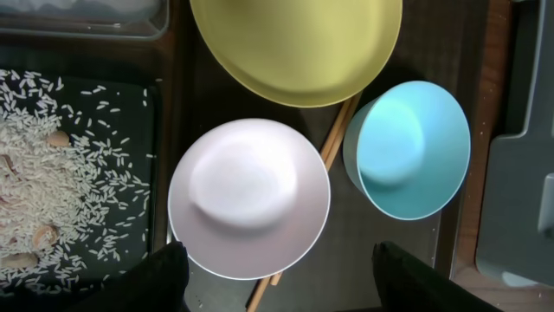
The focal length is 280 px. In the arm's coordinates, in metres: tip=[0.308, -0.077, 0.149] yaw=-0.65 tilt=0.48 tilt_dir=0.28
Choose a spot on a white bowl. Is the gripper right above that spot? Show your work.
White bowl: at (251, 190)
Going straight down, the gripper lands at: (224, 182)
Gap right in the image ~ 0.024 m
Gap up in the image ~ -0.008 m
Image right, in the arm's axes = (cos(yaw), sin(yaw)) = (cos(-0.65), sin(-0.65)) = (0.796, -0.605)
Image up, in the arm's axes = (-sin(yaw), cos(yaw)) = (0.605, 0.796)
Move = gap right * image right + gap up * image up = 0.024 * (0.796, -0.605) + (-0.008) * (0.605, 0.796) = (0.014, -0.021) m
New position = tip + move = (0.308, -0.077) + (0.014, -0.021) = (0.322, -0.098) m
Distance to move = sqrt(0.014**2 + (-0.021)**2) = 0.025 m
Lined up (within 0.02 m)? 0.025 >= 0.02, so no
